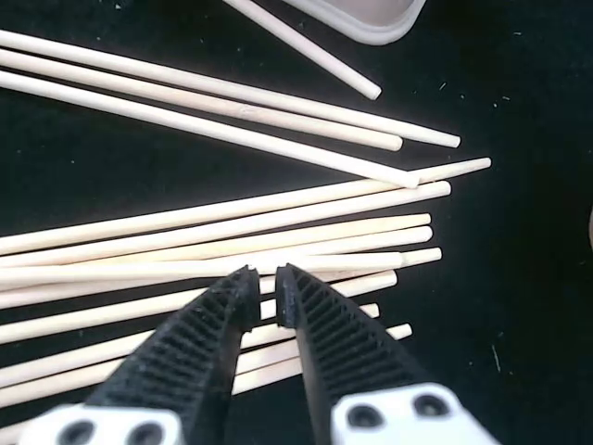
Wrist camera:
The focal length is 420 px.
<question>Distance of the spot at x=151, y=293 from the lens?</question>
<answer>15.3cm</answer>
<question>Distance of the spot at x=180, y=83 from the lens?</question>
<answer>16.5cm</answer>
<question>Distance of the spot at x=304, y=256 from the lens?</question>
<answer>15.7cm</answer>
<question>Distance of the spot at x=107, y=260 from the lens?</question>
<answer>15.1cm</answer>
